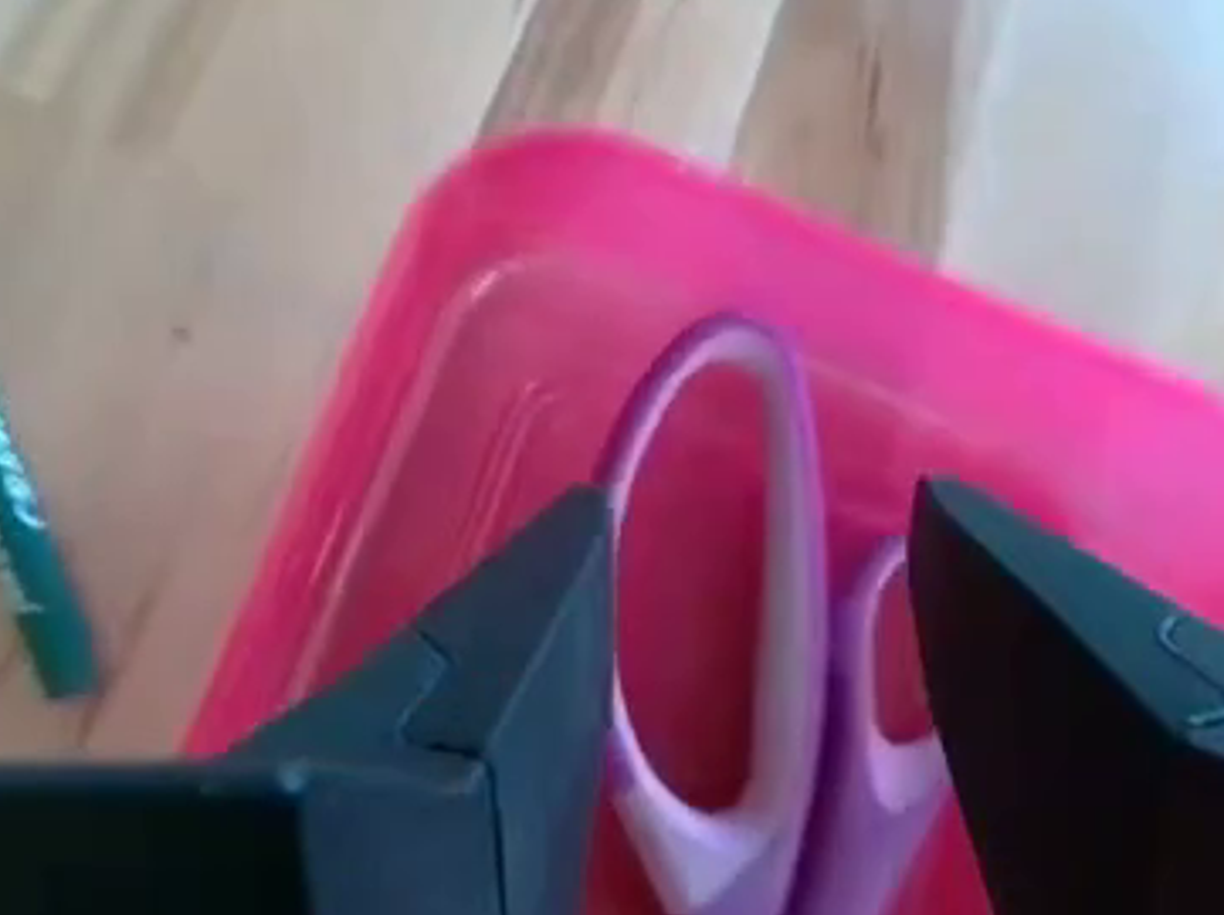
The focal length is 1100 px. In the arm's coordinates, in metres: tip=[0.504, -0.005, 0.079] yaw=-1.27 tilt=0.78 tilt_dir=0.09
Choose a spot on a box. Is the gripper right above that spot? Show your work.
Box: at (571, 333)
Spot straight below the gripper: (635, 629)
Offset right in the image ≈ -0.011 m
Offset up in the image ≈ 0.048 m
Image right, in the arm's axes = (cos(yaw), sin(yaw)) = (cos(-1.27), sin(-1.27)) = (0.296, -0.955)
Image up, in the arm's axes = (-sin(yaw), cos(yaw)) = (0.955, 0.296)
Move = offset right · image right + offset up · image up = -0.011 · (0.296, -0.955) + 0.048 · (0.955, 0.296) = (0.043, 0.025) m
Goal = tip + move = (0.504, -0.005) + (0.043, 0.025) = (0.547, 0.020) m
Length of the move = √(0.043² + 0.025²) = 0.050 m
Lined up (within 0.02 m)? 0.050 ≥ 0.02, so no
